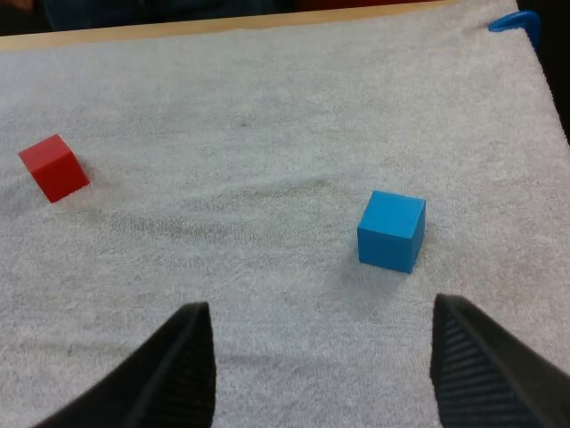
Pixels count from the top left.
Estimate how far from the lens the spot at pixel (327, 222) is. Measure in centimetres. I'd estimate 44.3 centimetres.
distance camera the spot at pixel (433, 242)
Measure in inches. It's roughly 16.3 inches from the lens.
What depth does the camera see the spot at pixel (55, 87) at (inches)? 25.7 inches.
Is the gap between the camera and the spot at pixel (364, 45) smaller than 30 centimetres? no
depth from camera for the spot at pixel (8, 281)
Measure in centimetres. 44.7 centimetres from the camera.
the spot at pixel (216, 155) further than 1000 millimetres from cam no
